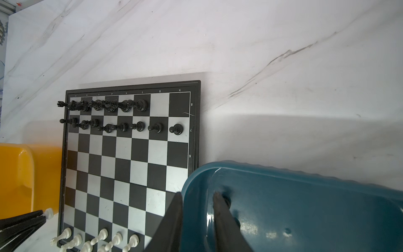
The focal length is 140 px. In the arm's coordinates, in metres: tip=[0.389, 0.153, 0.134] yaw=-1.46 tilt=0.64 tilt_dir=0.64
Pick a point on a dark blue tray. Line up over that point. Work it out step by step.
Dark blue tray: pixel (305, 207)
Going straight down, the gripper lands at: (223, 161)
Offset right in the picture ≈ 0.099 m
Offset up in the picture ≈ -0.044 m
Picture right, in the arm's axes = (cos(yaw), sin(yaw)) = (cos(-1.46), sin(-1.46)) = (0.111, -0.994)
Picture up, in the arm's axes = (-sin(yaw), cos(yaw)) = (0.994, 0.111)
Move = offset right * picture right + offset up * picture up = 0.099 * (0.111, -0.994) + (-0.044) * (0.994, 0.111) = (-0.033, -0.103) m
Goal = tip + move = (0.389, 0.153) + (-0.033, -0.103) = (0.356, 0.050) m
Length of the move = sqrt((-0.033)^2 + (-0.103)^2) = 0.108 m
Lined up before moving (within 0.02 m)? 0.108 >= 0.02, so no
